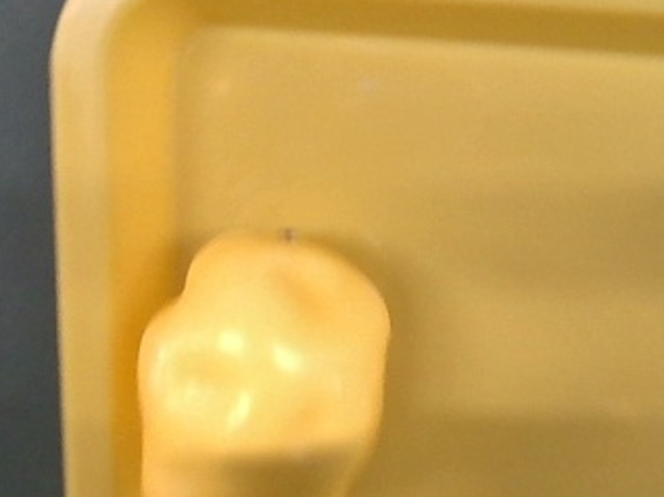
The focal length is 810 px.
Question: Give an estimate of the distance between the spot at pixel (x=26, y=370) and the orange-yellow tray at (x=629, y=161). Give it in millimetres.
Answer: The distance is about 190 mm.

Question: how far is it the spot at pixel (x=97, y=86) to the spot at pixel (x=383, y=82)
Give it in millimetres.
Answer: I get 75 mm.

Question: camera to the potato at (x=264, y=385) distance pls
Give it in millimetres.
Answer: Estimated at 201 mm.

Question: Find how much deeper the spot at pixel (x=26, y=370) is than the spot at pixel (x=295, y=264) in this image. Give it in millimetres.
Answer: Around 39 mm deeper.

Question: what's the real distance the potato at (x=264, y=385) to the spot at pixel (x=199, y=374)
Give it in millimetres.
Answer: ~18 mm

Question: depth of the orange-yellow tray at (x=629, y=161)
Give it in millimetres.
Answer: Depth: 228 mm.

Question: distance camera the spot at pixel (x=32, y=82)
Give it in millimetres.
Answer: That's 231 mm.

